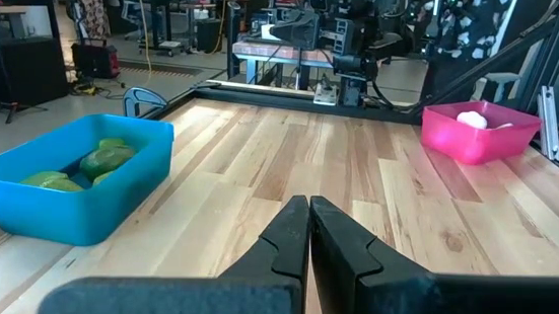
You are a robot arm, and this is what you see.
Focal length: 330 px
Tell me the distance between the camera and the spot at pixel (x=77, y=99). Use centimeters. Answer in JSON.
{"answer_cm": 338.8}
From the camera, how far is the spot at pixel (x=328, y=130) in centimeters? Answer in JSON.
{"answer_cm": 64.5}
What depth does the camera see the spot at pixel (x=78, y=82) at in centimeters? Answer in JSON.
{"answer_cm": 376.8}
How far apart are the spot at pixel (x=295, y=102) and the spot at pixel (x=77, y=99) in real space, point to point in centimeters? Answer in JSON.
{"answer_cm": 342.8}
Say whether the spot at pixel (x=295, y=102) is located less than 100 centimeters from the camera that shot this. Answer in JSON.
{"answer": true}
